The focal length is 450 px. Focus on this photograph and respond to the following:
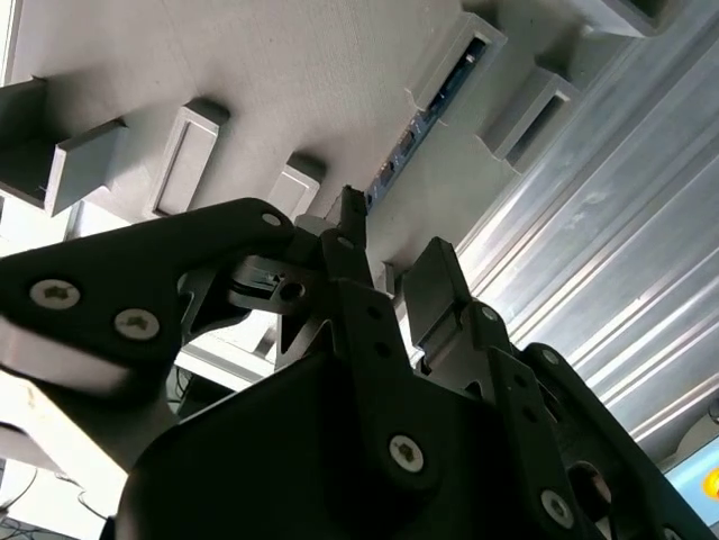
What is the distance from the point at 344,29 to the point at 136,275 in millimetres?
135

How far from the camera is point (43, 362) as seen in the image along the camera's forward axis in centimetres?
6.4

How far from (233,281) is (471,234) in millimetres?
142

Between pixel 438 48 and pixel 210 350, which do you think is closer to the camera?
pixel 438 48

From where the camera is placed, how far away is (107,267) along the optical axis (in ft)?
0.251

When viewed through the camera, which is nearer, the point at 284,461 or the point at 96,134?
the point at 284,461

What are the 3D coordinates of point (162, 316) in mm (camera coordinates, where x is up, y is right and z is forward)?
(-8, -32, 73)

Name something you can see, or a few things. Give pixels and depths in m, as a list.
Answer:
- ram (433, 113): 0.167 m

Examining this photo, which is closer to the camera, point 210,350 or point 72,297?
point 72,297

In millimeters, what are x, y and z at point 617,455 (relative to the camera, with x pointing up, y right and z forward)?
(-41, 56, 96)

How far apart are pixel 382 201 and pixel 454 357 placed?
105 mm

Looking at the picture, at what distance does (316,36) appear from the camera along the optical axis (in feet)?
0.563

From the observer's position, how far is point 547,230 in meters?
0.216

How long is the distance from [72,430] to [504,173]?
0.183 m

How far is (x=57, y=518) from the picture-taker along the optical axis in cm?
170.6

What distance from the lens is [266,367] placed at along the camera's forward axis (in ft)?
0.909

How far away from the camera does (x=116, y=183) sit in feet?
0.691

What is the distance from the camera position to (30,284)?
0.067 m
